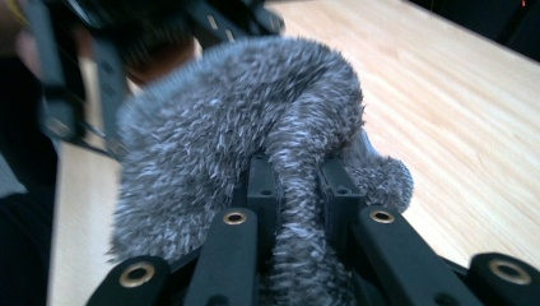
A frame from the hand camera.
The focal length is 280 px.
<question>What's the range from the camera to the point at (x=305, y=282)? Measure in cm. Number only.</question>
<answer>7</answer>
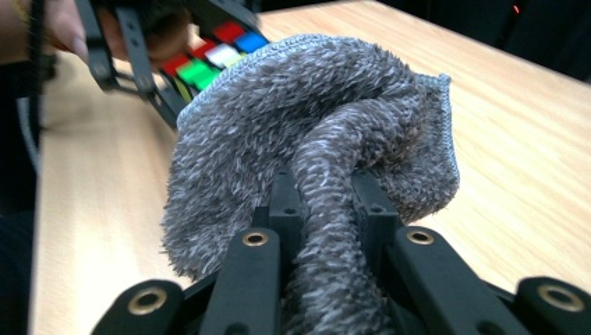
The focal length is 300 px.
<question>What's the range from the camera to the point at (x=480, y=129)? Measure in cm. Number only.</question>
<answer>31</answer>
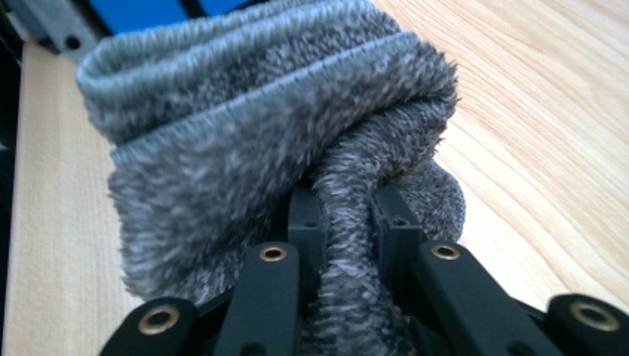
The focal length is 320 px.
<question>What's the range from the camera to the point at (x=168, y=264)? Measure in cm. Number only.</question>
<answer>8</answer>
